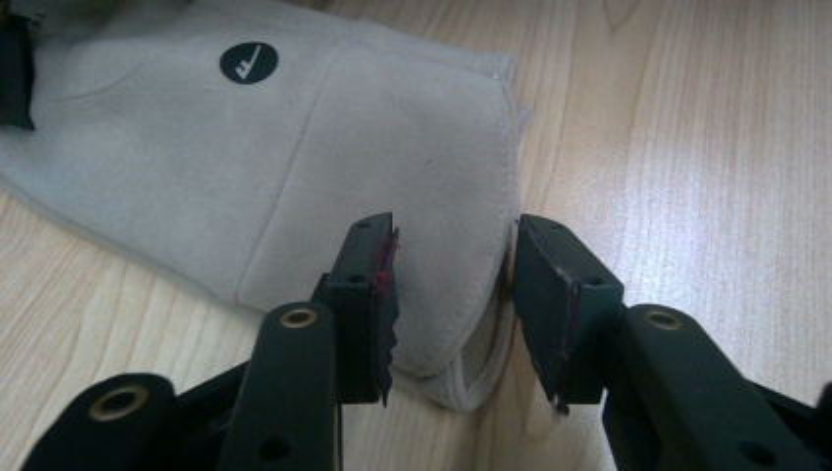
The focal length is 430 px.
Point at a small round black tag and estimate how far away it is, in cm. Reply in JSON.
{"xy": [250, 59], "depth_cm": 13.4}
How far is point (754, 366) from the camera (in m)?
0.10
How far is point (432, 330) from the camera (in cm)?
9.1
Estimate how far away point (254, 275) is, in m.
0.10
